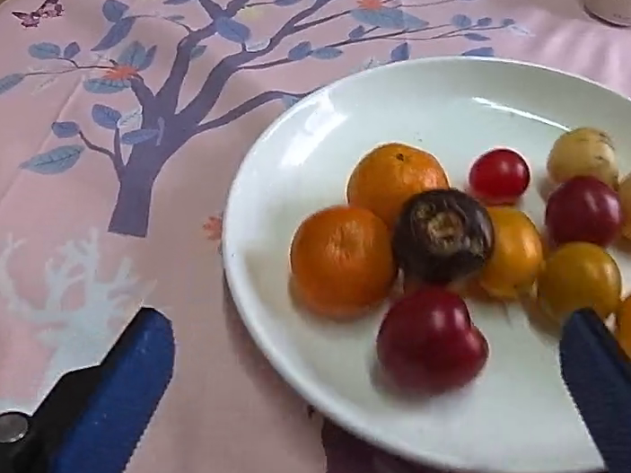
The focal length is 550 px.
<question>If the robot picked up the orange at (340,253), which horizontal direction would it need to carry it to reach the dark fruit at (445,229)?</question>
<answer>Right.</answer>
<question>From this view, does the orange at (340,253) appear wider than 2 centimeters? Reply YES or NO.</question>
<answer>YES.</answer>
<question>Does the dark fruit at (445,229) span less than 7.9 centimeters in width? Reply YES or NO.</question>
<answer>YES.</answer>
